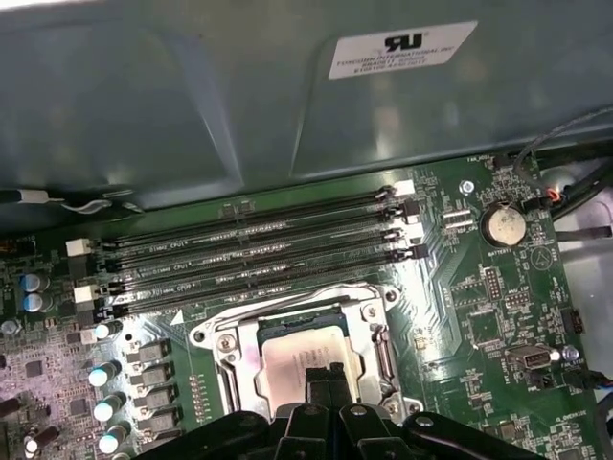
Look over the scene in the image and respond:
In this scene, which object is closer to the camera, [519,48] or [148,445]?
[519,48]

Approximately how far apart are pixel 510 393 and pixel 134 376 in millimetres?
183

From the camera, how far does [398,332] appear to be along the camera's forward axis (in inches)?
7.37

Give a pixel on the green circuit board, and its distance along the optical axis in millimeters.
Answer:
(479, 316), 192 millimeters

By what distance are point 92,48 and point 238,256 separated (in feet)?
0.407

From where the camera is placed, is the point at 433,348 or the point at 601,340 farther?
the point at 601,340

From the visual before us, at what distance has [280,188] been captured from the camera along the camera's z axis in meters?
0.188

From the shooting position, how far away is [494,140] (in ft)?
0.601

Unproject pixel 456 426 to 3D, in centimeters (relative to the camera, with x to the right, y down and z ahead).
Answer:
(4.1, 5.2, 10.2)

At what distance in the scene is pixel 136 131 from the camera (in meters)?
0.103

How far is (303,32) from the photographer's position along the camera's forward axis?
0.070 metres

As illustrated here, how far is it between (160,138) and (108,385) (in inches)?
4.88

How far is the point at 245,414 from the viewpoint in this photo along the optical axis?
0.105 metres

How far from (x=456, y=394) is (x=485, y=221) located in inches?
3.45

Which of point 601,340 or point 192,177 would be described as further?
point 601,340

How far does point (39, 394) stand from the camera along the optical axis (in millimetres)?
170

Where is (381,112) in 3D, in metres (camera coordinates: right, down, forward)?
(0.024, -0.038, 0.118)

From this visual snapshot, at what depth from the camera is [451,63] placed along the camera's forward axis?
94mm
